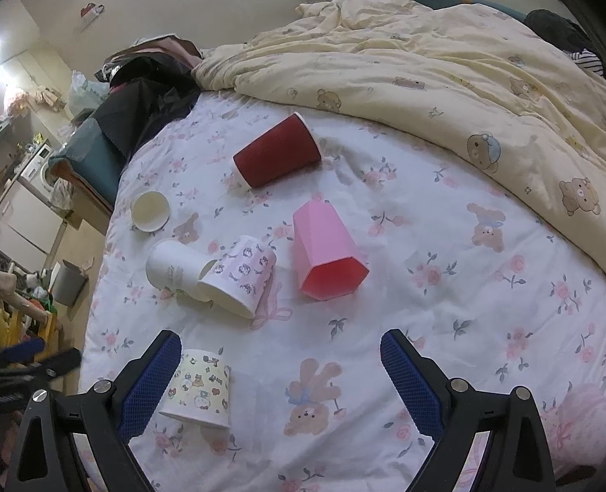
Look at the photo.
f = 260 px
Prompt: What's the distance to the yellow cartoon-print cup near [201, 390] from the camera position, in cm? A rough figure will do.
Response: Depth: 19 cm.

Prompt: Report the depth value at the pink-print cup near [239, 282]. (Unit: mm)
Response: Close to 245 mm.

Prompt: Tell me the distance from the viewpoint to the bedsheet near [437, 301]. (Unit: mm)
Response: Around 232 mm.

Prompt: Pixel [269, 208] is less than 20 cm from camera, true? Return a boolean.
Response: False

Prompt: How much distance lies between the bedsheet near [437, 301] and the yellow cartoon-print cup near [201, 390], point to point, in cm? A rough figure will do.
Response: The distance is about 24 cm.

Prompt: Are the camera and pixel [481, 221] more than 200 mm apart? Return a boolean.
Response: True

